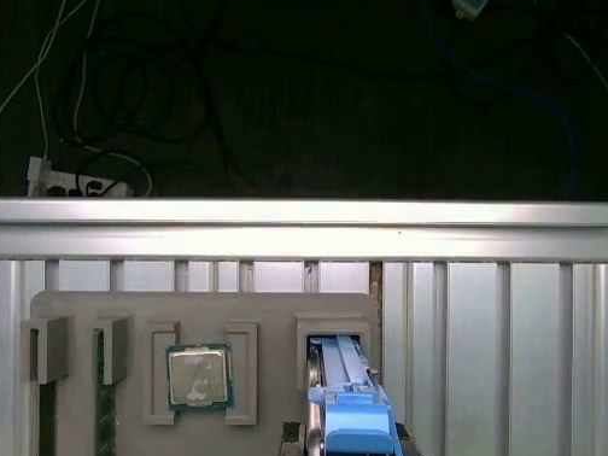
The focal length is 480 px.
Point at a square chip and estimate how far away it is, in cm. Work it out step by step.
Pixel: (197, 368)
Endpoints: (197, 345), (201, 408)
Span in pixels = √((201 - 197)² + (408 - 345)²) = 63 px
Actual span ≈ 3.6 cm
Distance from the camera = focal length × actual span / span in pixels = 480 × 3.6 / 63 = 27.4 cm
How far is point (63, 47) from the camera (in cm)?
112.8
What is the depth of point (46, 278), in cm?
29.1
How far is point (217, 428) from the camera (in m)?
0.283
